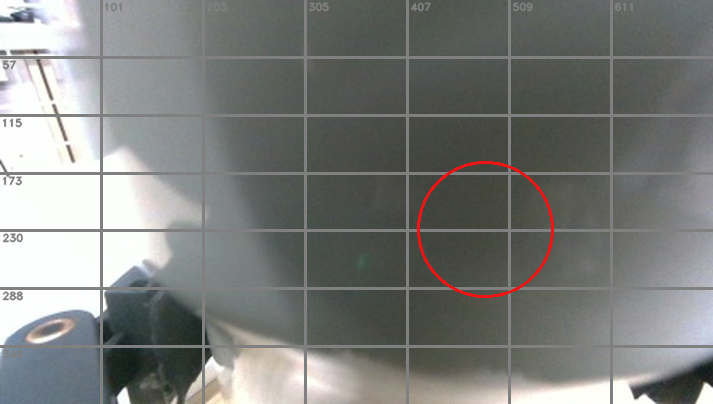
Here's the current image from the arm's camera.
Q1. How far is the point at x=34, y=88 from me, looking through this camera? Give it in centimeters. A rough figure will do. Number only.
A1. 119

